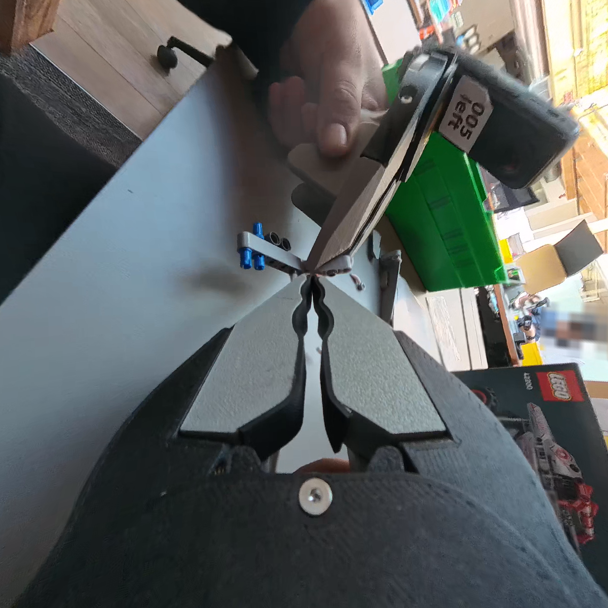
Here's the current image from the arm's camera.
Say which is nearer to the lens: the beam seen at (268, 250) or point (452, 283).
the beam seen at (268, 250)
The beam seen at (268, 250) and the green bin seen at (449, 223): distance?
29.0 centimeters
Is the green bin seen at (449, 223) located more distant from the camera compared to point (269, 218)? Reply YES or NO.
YES
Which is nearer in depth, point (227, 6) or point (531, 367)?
point (227, 6)
